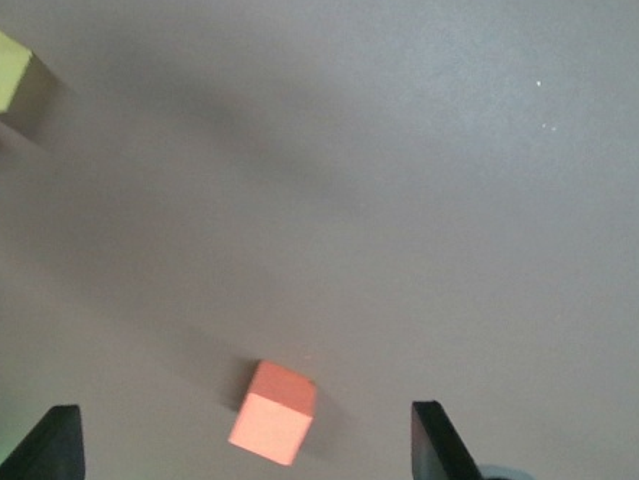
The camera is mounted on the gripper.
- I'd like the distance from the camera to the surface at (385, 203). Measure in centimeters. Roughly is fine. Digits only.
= 51
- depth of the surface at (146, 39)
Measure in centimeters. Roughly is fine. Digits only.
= 47
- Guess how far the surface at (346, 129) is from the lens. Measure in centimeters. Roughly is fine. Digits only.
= 49
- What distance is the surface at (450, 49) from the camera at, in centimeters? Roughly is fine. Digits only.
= 46
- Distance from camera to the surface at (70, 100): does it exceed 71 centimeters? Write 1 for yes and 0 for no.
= 0
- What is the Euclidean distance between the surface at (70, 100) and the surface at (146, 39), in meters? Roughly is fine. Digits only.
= 0.09
